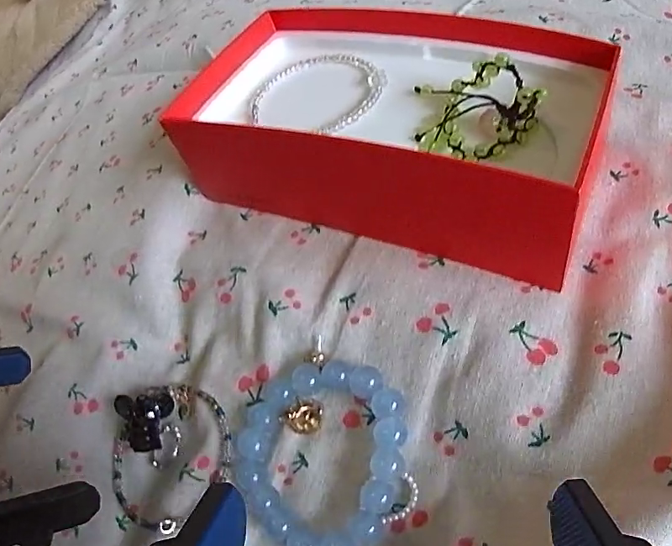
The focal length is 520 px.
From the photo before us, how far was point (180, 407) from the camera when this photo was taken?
7.88 inches

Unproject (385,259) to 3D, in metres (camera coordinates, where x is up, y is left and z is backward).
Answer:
(0.005, -0.020, -0.208)

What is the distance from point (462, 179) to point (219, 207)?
137 millimetres

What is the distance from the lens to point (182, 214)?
25.5cm

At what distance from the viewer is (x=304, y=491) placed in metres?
0.167

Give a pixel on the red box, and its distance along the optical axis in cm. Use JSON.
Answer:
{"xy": [397, 191], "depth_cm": 18.2}

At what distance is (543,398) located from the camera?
15.8 cm

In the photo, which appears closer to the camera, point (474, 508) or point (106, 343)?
point (474, 508)

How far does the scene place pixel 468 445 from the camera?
15.9 centimetres

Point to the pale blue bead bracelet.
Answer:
[327,469]

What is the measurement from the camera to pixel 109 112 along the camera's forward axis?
0.346 m

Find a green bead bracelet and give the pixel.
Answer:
[476, 112]

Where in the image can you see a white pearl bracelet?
(317, 86)

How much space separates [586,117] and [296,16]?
0.155m

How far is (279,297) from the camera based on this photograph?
0.680 ft

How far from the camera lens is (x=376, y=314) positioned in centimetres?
19.4

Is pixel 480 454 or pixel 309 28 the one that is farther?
pixel 309 28

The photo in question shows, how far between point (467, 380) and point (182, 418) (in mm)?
113

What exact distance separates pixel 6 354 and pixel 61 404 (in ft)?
0.117

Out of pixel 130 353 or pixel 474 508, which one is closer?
pixel 474 508

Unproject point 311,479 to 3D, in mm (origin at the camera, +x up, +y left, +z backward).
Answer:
(-71, 10, -169)
